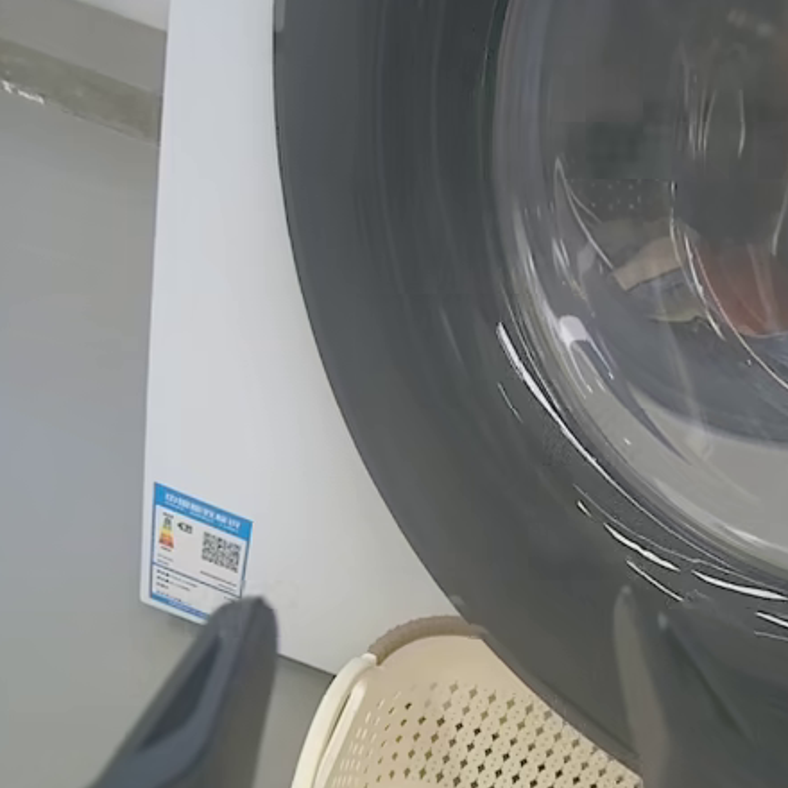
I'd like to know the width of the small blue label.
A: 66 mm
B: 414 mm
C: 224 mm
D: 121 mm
A
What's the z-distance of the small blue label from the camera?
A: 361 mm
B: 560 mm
B
